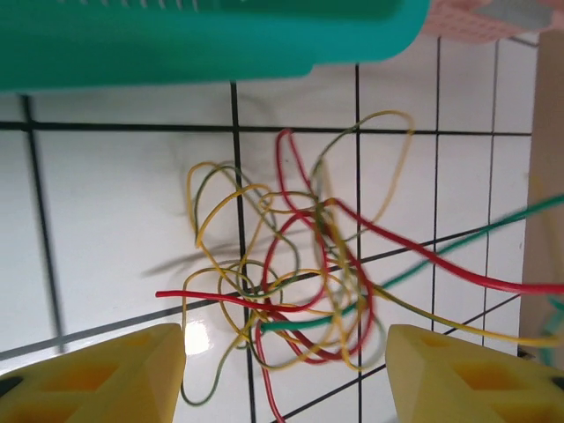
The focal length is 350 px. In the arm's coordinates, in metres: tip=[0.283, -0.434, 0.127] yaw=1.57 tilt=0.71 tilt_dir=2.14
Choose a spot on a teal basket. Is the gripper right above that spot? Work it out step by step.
Teal basket: at (57, 43)
Where the gripper would land: (159, 258)
Gap right in the image ≈ -0.048 m
Gap up in the image ≈ 0.070 m
Image right, in the arm's axes = (cos(yaw), sin(yaw)) = (cos(1.57), sin(1.57)) = (0.001, 1.000)
Image up, in the arm's axes = (-sin(yaw), cos(yaw)) = (-1.000, 0.001)
Move = gap right × image right + gap up × image up = -0.048 × (0.001, 1.000) + 0.070 × (-1.000, 0.001) = (-0.070, -0.048) m
Goal = tip + move = (0.283, -0.434) + (-0.070, -0.048) = (0.213, -0.482) m
Length of the move = √((-0.070)² + (-0.048)²) = 0.085 m
Lined up (within 0.02 m)? 0.085 ≥ 0.02, so no
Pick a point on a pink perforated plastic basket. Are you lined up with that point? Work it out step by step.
Pink perforated plastic basket: at (451, 19)
Where the gripper would land: (159, 258)
Gap right in the image ≈ 0.189 m
Gap up in the image ≈ 0.151 m
Image right, in the arm's axes = (cos(yaw), sin(yaw)) = (cos(1.57), sin(1.57)) = (0.001, 1.000)
Image up, in the arm's axes = (-sin(yaw), cos(yaw)) = (-1.000, 0.001)
Move = gap right × image right + gap up × image up = 0.189 × (0.001, 1.000) + 0.151 × (-1.000, 0.001) = (-0.151, 0.189) m
Goal = tip + move = (0.283, -0.434) + (-0.151, 0.189) = (0.132, -0.245) m
Length of the move = √((-0.151)² + 0.189²) = 0.242 m
Lined up (within 0.02 m)? 0.242 ≥ 0.02, so no
